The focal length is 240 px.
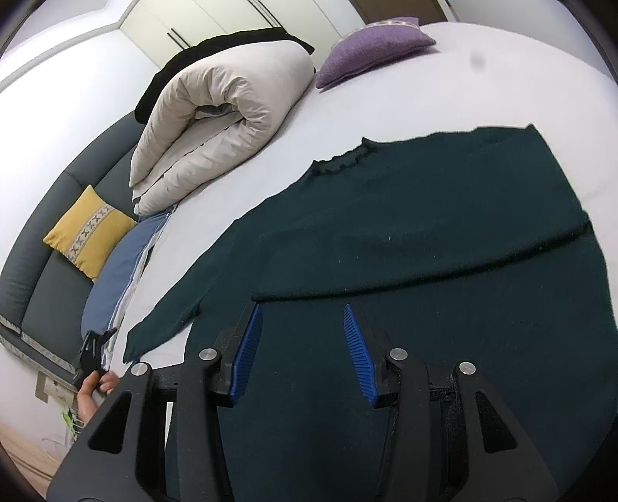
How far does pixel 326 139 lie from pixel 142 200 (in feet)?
3.54

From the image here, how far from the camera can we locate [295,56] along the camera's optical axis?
0.79 m

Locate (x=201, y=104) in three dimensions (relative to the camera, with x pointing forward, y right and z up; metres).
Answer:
(0.626, -0.346, 0.474)

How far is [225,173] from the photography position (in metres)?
0.74

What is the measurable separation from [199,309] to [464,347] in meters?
0.33

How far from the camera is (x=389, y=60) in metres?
0.58

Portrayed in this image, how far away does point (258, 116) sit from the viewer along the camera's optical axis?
1.918 feet

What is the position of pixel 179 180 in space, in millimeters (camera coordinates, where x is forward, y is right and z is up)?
(836, -511, 277)

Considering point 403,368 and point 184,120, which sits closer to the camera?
point 403,368

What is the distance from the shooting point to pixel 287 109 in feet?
2.25

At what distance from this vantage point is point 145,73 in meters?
1.75

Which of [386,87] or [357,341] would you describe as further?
[386,87]

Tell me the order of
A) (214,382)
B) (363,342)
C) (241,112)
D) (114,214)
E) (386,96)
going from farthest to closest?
(114,214) → (241,112) → (386,96) → (363,342) → (214,382)

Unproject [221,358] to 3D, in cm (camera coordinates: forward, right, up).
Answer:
(7.3, -2.9, -3.8)

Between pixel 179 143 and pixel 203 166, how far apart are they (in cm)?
19.9

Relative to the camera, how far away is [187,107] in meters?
0.65

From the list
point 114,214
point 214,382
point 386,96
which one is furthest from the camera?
point 114,214

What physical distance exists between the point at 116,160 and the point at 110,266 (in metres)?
0.95

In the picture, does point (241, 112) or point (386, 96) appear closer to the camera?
point (386, 96)

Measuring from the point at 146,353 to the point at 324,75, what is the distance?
3.147ft

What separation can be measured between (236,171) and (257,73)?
0.31 metres

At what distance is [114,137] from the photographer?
3.841ft

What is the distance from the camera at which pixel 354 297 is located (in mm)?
187
